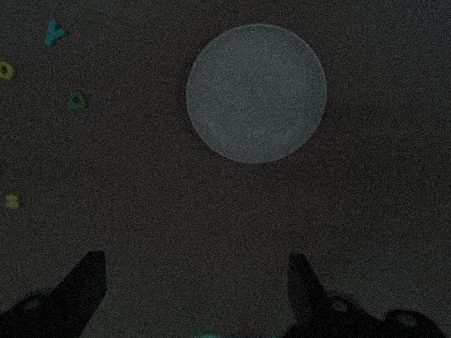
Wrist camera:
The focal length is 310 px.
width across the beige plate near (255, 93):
19.8 cm
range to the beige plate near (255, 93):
45.9 cm
